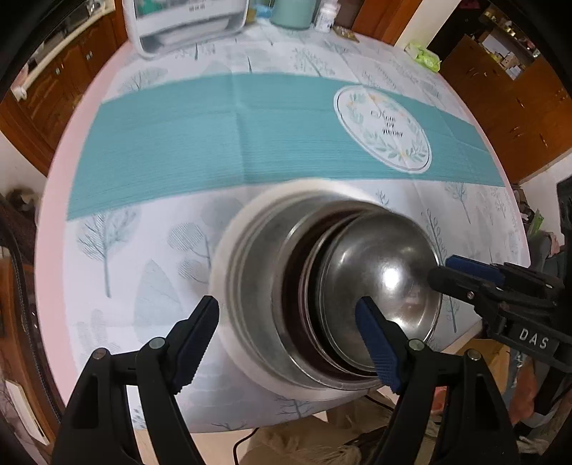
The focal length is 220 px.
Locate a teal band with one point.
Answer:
[214, 136]

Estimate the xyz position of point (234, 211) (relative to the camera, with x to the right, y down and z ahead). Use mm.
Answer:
(-50, -31, 216)

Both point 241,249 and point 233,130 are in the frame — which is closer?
point 241,249

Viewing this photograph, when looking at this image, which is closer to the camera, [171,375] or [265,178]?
[171,375]

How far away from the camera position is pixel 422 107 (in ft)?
1.191

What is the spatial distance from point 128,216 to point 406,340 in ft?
0.843

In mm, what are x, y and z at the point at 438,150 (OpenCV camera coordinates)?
(303, -182, 325)

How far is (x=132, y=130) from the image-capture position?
0.217 meters

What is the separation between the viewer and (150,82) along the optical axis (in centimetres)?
24.5

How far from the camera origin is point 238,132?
242mm

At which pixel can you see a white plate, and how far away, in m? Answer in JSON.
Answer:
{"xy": [228, 286], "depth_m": 0.180}

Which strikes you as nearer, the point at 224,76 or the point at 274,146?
the point at 274,146

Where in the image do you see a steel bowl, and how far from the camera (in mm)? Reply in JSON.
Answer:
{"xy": [382, 271], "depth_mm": 133}

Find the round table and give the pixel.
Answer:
(49, 200)

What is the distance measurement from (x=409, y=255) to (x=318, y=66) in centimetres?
39.4

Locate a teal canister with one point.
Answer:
(293, 11)

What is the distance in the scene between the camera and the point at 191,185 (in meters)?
0.214

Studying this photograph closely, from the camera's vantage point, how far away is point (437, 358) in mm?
62

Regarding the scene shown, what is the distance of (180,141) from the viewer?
225 mm

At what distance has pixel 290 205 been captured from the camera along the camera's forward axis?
0.205 metres

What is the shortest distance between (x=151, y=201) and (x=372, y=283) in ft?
0.724

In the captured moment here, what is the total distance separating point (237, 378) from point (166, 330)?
0.080 m
